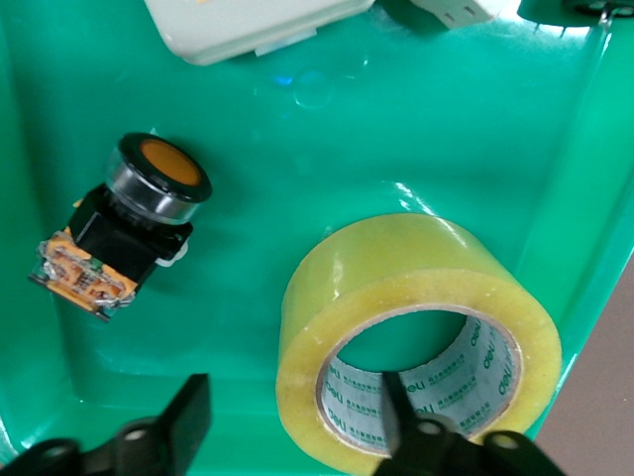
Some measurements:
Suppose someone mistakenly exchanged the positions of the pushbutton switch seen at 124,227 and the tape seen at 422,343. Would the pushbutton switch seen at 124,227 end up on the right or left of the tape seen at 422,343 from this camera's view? Right.
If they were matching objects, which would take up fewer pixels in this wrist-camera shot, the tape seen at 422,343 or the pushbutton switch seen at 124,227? The tape.
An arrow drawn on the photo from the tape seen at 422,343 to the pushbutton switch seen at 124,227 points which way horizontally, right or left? Left.
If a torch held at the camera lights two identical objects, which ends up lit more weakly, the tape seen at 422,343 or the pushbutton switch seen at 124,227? The tape.
